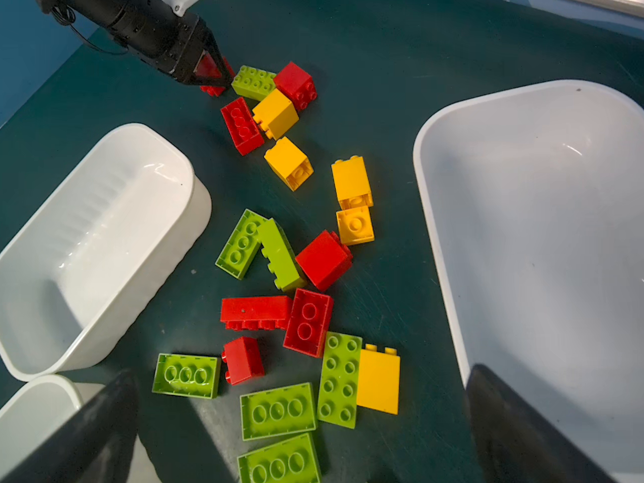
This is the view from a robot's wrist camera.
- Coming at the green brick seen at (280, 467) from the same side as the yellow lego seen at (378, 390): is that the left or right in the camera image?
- right
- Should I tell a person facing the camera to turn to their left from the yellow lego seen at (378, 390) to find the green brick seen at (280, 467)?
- no
